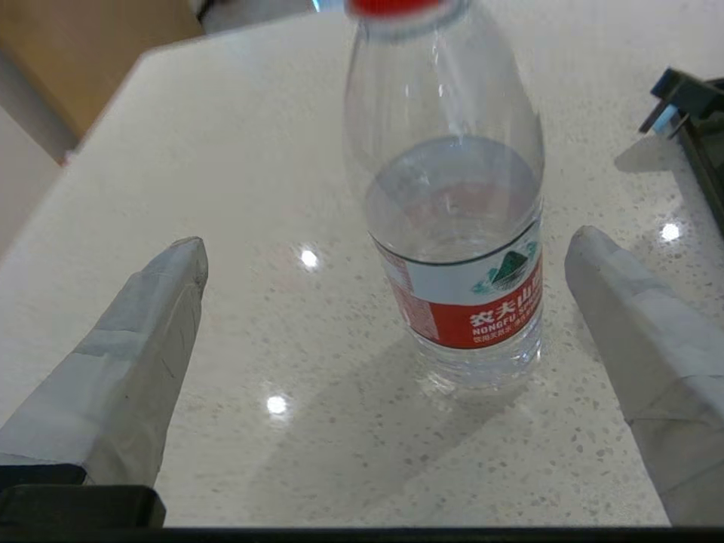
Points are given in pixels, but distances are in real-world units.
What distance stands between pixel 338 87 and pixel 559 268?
30.8 cm

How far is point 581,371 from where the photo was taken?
0.255 metres

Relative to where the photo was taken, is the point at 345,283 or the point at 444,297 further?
the point at 345,283

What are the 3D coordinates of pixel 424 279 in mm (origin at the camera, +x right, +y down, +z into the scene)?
(23, 3, 182)

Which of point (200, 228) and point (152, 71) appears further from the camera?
point (152, 71)

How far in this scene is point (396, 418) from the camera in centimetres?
26.7

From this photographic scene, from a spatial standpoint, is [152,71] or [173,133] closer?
[173,133]

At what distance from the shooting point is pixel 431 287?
0.185m

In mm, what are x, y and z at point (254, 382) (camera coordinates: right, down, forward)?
(-68, 70, 308)

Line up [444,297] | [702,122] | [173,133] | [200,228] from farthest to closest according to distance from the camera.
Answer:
[173,133], [200,228], [702,122], [444,297]

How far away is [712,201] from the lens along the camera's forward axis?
283 millimetres

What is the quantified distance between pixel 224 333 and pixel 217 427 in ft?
0.226

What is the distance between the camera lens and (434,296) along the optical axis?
18.7 cm

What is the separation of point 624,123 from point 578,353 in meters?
0.189

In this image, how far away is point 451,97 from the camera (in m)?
0.145

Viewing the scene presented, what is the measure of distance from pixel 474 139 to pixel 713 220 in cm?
21.4

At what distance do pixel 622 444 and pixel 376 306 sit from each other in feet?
0.502

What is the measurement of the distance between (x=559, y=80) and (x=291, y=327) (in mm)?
292

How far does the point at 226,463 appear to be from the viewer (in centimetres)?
27.9

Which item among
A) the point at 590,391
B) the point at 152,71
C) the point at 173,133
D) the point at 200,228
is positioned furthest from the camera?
the point at 152,71

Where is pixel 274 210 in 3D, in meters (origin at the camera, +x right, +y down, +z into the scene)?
(-0.072, -0.051, 0.410)

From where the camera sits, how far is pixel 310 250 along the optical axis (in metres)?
0.367

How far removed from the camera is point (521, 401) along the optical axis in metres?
0.255
